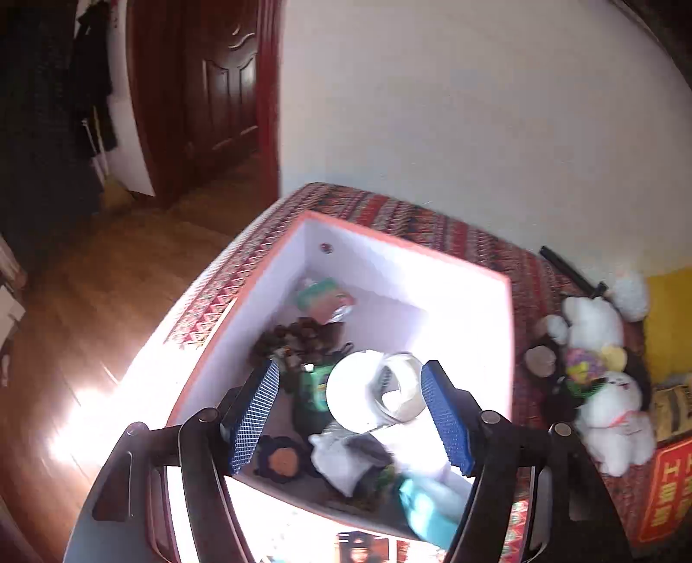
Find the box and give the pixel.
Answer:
(461, 303)

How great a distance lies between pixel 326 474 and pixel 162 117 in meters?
1.53

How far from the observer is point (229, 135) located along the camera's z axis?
1.41 m

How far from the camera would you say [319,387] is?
1.011 feet

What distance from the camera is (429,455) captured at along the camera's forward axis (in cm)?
29.8

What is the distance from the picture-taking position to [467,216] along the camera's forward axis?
2.070ft

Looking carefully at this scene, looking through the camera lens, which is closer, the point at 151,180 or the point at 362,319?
the point at 362,319

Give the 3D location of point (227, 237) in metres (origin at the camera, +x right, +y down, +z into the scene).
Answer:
(-0.575, -0.269, 1.210)

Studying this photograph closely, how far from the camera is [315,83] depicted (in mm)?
514

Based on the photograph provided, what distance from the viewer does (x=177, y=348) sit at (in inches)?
14.23

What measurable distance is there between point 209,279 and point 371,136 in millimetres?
499

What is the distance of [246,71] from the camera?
1168 mm

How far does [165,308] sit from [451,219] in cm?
109.4

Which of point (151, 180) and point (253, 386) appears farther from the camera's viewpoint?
point (151, 180)

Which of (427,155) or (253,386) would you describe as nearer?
(253,386)

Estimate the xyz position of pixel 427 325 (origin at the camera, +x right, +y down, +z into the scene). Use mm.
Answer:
(138, 55, 425)

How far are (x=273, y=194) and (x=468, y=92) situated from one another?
689 mm

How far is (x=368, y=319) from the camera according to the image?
422mm
